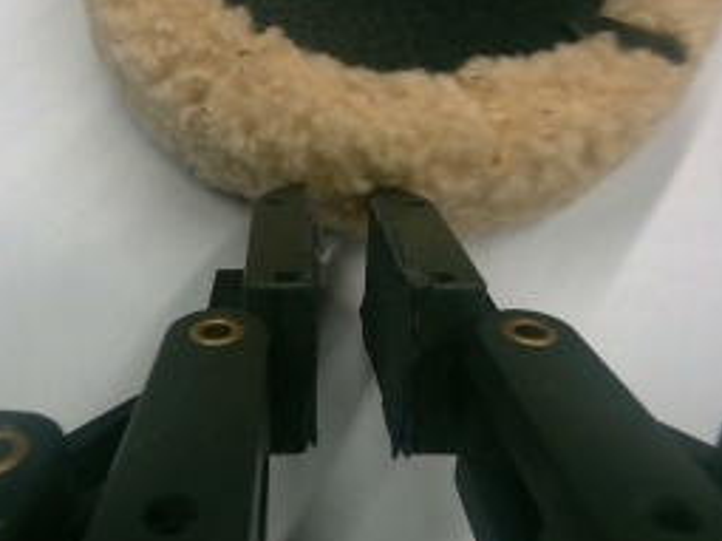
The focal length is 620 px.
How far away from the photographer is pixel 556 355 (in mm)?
68

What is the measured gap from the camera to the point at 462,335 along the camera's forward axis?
0.246 feet

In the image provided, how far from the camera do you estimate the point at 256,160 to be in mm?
94

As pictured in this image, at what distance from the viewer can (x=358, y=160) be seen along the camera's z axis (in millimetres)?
92

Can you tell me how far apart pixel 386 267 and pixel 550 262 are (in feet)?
0.172

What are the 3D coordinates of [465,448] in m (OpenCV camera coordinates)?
(0.013, 0.022, 0.077)

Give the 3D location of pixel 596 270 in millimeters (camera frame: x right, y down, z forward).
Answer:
(45, 0, 124)

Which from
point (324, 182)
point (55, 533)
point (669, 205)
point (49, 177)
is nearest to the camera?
point (55, 533)

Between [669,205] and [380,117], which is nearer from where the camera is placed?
[380,117]

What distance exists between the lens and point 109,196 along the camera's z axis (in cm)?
11.4

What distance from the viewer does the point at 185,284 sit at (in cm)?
10.8

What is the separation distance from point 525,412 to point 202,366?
1.27 inches

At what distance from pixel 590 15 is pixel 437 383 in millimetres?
77

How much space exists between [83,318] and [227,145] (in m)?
0.040

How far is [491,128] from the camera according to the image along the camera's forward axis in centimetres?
9.9

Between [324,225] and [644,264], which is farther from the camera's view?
[644,264]

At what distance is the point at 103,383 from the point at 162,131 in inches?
1.75

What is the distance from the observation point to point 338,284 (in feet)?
0.347

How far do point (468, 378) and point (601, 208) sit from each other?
7.4 cm

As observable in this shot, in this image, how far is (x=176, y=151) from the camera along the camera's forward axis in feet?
0.357

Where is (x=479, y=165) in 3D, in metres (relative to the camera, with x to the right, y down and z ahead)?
(0.018, -0.016, 0.099)

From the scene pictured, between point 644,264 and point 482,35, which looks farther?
point 644,264

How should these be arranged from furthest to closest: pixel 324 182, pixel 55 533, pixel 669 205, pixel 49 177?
1. pixel 669 205
2. pixel 49 177
3. pixel 324 182
4. pixel 55 533
